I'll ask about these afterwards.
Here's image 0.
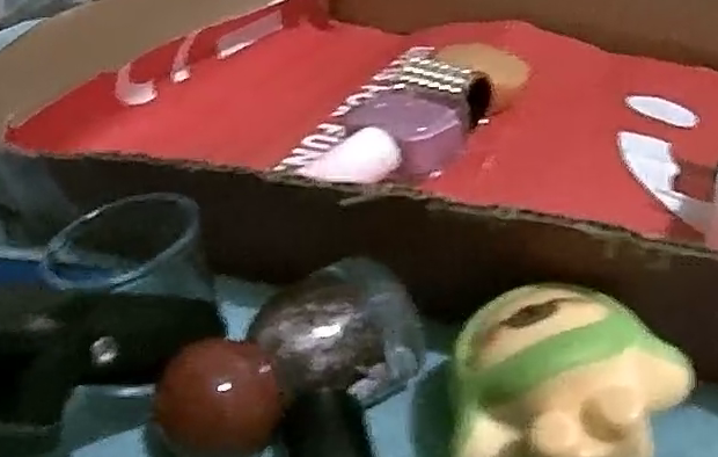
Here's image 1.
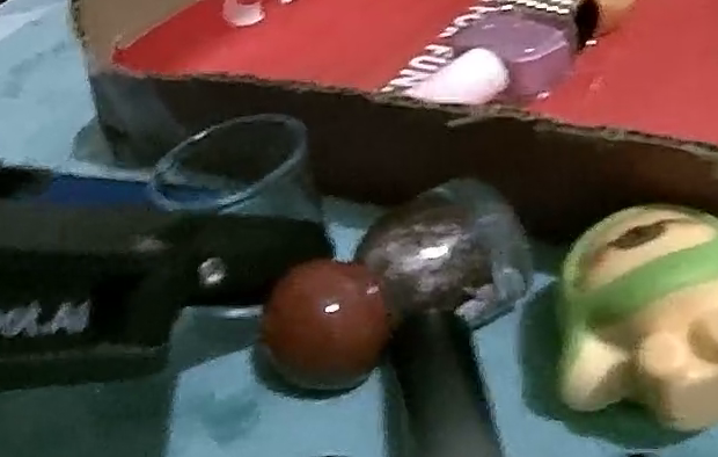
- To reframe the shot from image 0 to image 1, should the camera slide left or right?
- left
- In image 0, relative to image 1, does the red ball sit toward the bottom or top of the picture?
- bottom
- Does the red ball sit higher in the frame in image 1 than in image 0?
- yes
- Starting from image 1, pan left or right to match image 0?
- right
